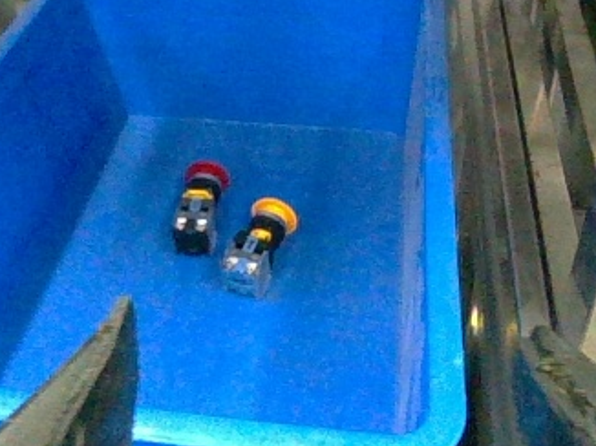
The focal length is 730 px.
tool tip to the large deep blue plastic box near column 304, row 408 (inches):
16
